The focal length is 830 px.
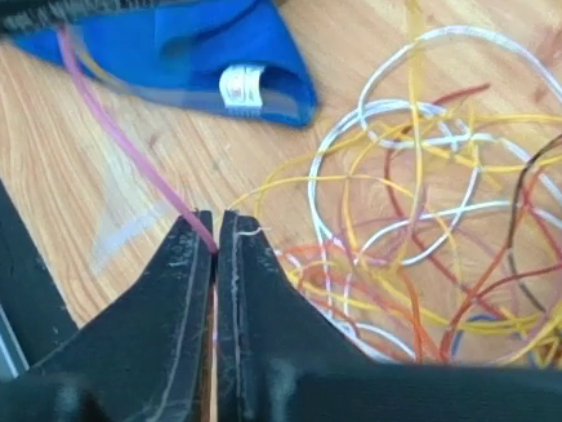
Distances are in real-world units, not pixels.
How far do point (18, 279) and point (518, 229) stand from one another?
0.27 meters

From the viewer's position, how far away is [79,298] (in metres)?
0.44

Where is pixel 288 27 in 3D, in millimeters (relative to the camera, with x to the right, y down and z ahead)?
(3, -107, 481)

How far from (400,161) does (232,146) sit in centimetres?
9.2

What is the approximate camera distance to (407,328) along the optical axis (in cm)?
38.7

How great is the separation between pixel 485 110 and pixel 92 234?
218 mm

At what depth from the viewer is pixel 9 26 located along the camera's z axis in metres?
0.11

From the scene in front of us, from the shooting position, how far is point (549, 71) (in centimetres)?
42.6

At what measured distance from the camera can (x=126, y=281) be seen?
1.432 feet

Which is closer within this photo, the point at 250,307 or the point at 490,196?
the point at 250,307

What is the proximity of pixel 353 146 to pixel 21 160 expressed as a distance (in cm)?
20.2

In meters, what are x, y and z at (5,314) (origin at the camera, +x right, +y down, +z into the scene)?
(-0.152, 0.056, 0.451)

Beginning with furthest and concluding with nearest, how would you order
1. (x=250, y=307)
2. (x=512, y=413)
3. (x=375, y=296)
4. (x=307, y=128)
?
(x=307, y=128) > (x=375, y=296) > (x=250, y=307) > (x=512, y=413)

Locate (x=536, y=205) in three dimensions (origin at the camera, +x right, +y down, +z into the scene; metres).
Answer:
(0.117, -0.003, 0.396)

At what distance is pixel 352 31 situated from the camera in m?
0.47

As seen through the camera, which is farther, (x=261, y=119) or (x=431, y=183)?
(x=261, y=119)

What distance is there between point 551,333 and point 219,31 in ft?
0.80

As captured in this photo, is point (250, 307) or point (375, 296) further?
point (375, 296)

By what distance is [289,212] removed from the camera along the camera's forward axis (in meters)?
0.43

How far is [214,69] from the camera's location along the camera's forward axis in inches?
18.39

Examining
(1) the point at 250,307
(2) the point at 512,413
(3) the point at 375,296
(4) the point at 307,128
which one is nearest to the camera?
(2) the point at 512,413

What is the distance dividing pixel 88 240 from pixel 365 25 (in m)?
0.20

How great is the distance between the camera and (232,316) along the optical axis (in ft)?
0.32
